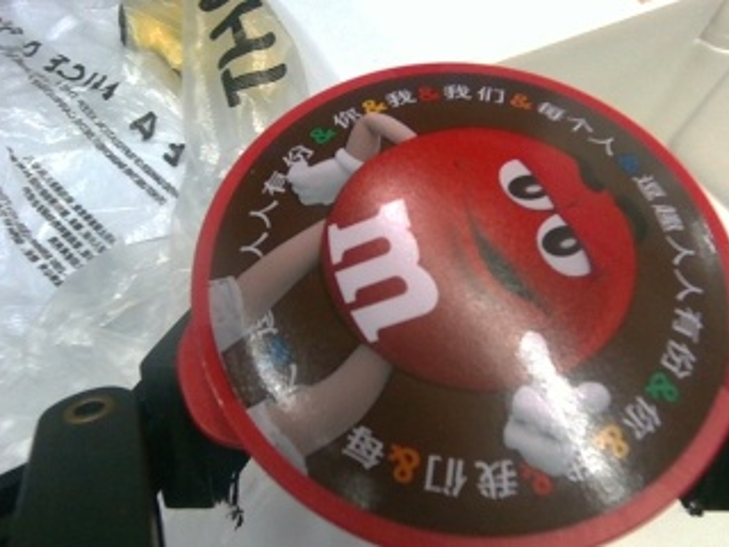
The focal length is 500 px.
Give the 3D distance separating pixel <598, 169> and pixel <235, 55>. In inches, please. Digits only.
7.0

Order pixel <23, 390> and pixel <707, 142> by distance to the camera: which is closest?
pixel <23, 390>

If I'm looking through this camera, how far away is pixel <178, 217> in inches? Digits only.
6.8

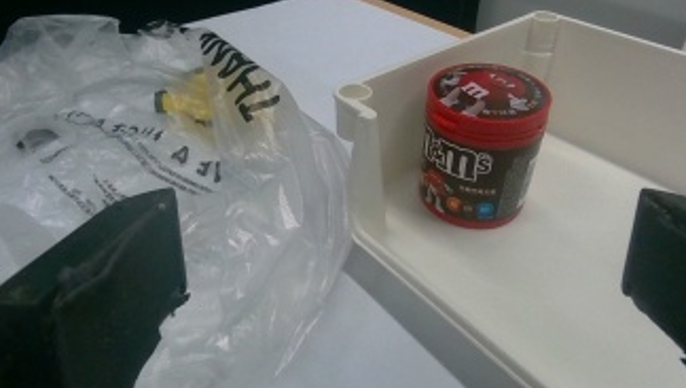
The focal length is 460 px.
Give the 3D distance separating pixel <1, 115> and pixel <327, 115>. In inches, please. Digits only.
8.7

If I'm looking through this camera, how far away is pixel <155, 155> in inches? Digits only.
12.4

